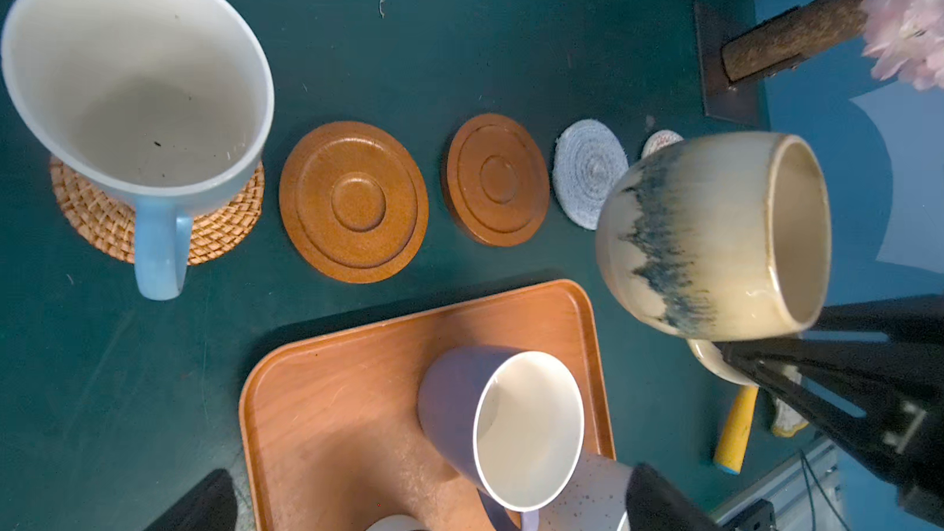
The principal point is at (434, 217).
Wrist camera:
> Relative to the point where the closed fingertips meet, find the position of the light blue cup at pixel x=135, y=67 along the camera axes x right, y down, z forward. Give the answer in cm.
(-13.4, -12.1, 8.0)
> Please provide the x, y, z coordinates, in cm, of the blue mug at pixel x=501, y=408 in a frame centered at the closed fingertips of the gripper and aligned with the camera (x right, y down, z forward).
(5.3, 7.4, 20.8)
